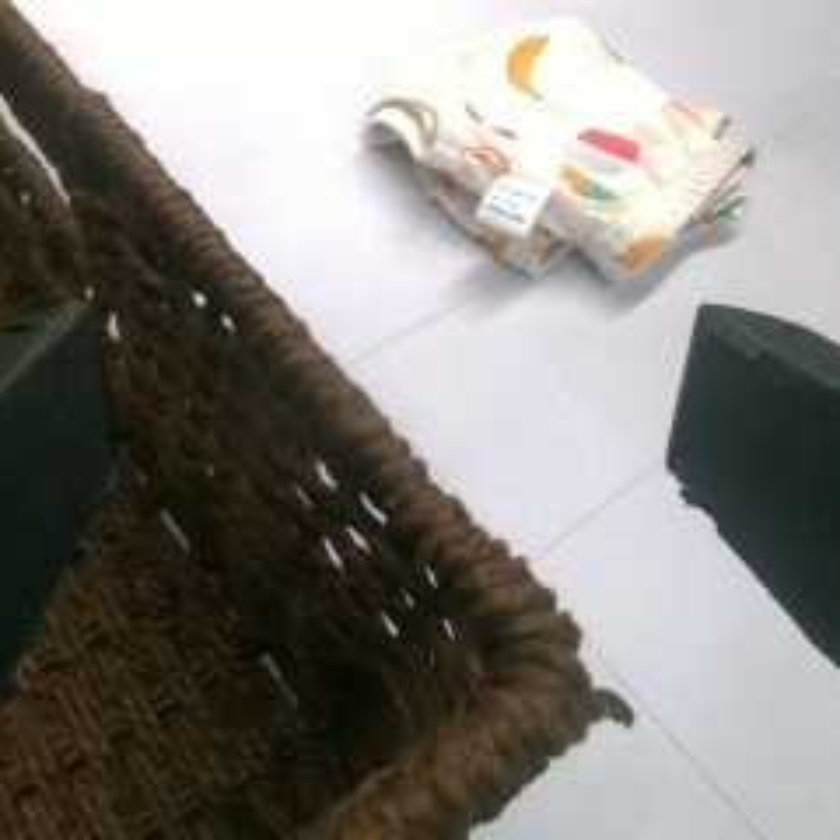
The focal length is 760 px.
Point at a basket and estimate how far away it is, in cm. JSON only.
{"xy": [299, 673], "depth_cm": 18.8}
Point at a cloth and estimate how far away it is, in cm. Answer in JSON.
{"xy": [523, 103], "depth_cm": 35.6}
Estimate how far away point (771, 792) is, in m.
0.204
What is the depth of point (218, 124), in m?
0.339
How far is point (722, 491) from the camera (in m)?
0.096
